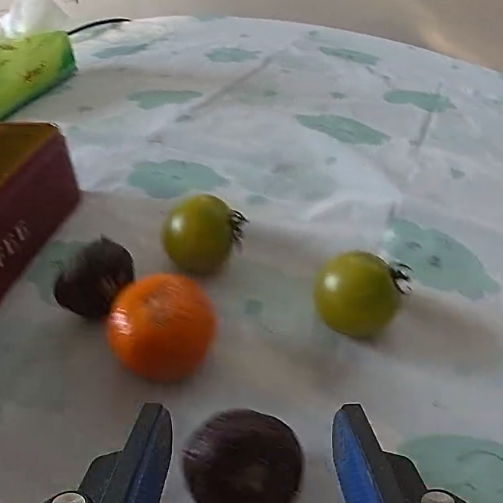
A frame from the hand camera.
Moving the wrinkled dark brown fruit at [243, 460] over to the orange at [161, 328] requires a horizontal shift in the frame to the left.
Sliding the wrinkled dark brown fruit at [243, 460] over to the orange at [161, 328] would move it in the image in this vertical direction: up.
